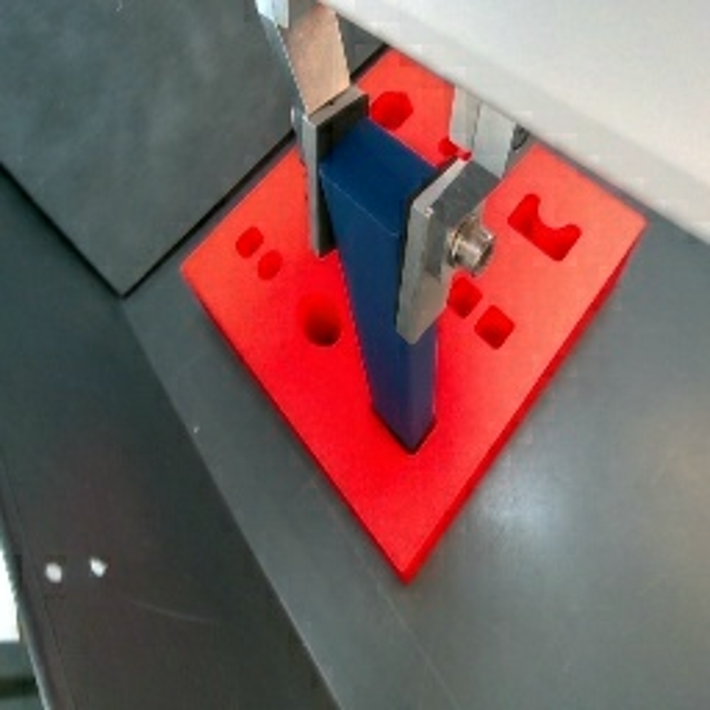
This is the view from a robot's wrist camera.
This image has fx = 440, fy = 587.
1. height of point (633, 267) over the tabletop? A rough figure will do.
0 cm
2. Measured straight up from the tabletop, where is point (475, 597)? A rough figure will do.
0 cm
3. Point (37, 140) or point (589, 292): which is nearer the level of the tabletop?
Point (589, 292)
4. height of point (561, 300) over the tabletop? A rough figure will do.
5 cm
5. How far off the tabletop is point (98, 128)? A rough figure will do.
7 cm
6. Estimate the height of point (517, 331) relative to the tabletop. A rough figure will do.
5 cm
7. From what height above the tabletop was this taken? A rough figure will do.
29 cm
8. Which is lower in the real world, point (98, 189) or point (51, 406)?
Point (98, 189)
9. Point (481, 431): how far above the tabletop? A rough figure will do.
5 cm
